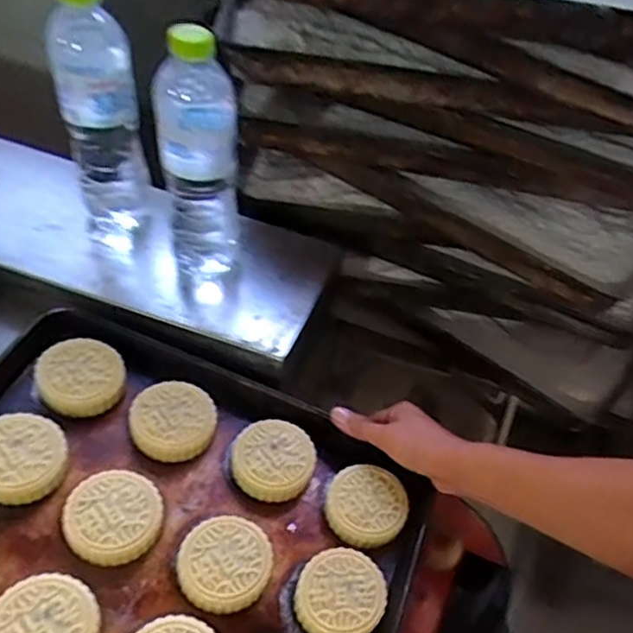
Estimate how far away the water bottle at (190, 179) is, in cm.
59.2
